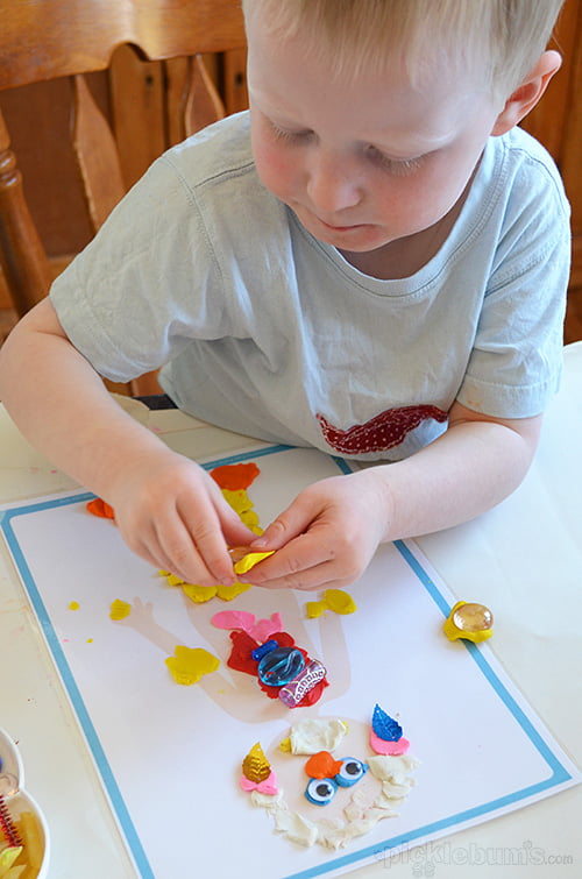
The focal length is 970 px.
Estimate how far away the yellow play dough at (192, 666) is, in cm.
60.1
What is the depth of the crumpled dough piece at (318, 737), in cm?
56.9
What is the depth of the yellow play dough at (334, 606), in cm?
65.0
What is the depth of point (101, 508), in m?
0.698
